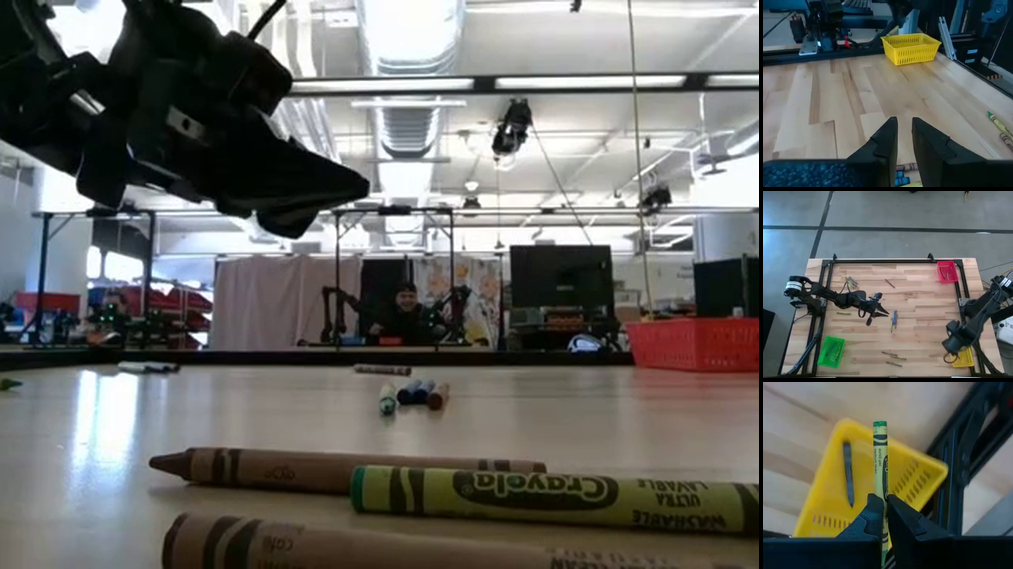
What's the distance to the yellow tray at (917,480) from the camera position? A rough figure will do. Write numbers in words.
twenty centimetres
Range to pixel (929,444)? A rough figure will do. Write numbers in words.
twenty-two centimetres
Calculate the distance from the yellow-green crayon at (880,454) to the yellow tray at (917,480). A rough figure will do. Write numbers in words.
eleven centimetres
